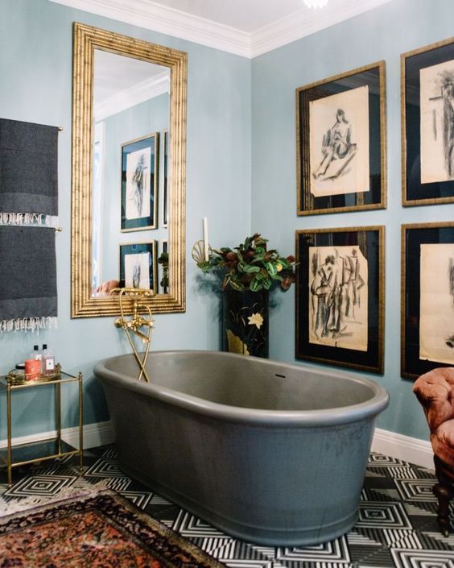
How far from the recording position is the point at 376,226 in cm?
326

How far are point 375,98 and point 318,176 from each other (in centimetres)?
60

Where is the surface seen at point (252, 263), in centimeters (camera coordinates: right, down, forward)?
(16, -14, 362)

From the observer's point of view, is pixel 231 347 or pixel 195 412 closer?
pixel 195 412

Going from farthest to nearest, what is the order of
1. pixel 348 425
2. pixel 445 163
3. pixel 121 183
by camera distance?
pixel 121 183
pixel 445 163
pixel 348 425

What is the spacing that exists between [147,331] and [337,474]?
1825mm

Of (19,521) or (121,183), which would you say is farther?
(121,183)

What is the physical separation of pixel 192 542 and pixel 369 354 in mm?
1583

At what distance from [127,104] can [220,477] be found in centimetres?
235

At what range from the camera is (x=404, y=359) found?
3.12m

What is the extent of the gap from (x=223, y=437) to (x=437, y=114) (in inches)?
79.7

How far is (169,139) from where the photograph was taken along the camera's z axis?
3.73 meters

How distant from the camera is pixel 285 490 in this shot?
213cm

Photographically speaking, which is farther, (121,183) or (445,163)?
(121,183)

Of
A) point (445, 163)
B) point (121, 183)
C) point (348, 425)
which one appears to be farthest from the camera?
point (121, 183)

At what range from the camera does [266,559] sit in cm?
212

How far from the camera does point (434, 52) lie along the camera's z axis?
2957mm

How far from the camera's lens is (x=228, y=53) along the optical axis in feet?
13.2

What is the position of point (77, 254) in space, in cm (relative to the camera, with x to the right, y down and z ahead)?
(-89, -18, 332)

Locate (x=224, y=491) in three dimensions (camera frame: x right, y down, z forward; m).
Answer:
(-0.01, 0.84, 2.26)

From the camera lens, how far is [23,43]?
10.2 feet

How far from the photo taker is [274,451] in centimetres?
210

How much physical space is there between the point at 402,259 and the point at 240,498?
1640 mm
